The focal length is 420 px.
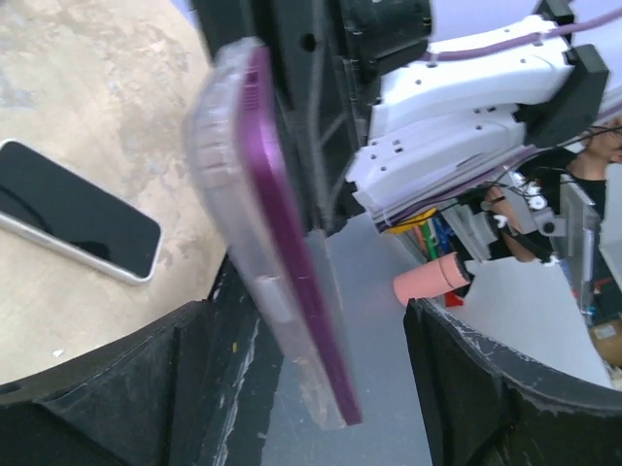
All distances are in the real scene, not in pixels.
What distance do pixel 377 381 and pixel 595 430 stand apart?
2.053 ft

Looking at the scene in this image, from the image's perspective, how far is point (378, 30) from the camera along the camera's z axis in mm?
264

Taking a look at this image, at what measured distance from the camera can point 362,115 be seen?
22.8cm

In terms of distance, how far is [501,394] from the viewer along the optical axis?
0.225ft

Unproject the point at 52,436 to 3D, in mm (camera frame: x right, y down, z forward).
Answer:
(-38, 30, 63)

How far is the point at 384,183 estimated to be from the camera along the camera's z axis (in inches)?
18.19

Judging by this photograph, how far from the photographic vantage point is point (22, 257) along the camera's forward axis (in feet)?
1.074

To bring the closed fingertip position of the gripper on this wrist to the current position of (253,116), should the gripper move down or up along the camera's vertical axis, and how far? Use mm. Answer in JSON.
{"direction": "up", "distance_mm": 52}

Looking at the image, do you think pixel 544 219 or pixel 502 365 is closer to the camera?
pixel 502 365

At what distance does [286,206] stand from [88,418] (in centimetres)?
5.6

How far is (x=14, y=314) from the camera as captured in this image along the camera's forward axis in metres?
0.306

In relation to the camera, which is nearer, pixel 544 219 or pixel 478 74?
pixel 478 74

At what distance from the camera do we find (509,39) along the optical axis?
0.345 m

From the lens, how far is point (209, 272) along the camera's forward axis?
18.54 inches

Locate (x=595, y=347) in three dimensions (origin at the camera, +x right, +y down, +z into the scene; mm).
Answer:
(1682, 674, 2354)

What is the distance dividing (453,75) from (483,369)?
1.014 feet

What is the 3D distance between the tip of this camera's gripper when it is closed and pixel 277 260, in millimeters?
46

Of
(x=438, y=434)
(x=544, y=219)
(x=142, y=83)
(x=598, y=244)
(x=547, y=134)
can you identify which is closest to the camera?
(x=438, y=434)

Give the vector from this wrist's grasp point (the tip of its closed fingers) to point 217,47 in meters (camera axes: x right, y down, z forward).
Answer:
(-0.041, -0.108, 0.037)

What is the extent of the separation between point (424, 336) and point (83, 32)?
51.8 centimetres

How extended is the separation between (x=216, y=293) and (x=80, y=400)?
40.0 centimetres

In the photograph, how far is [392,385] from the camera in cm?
65.9

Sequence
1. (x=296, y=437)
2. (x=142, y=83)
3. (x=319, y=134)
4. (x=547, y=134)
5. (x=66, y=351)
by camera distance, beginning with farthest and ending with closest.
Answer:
(x=142, y=83) > (x=296, y=437) > (x=547, y=134) > (x=66, y=351) > (x=319, y=134)

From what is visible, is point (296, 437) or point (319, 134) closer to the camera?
point (319, 134)

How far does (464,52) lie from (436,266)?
0.496 metres

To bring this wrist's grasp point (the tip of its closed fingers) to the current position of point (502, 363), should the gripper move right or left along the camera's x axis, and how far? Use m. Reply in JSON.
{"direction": "right", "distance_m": 0.039}

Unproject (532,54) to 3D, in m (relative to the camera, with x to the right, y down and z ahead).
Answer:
(0.186, -0.150, 0.340)
